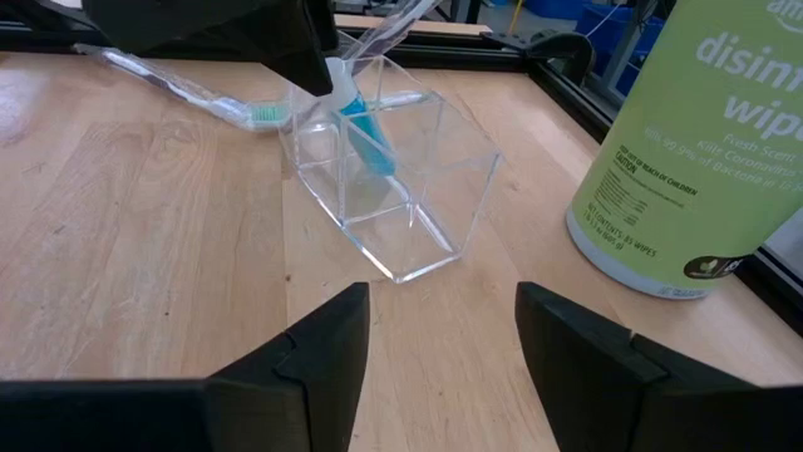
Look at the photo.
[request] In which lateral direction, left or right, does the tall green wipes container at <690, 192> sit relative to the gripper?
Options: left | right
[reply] right
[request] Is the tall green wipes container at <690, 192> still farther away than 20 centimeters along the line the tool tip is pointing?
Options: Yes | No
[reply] No
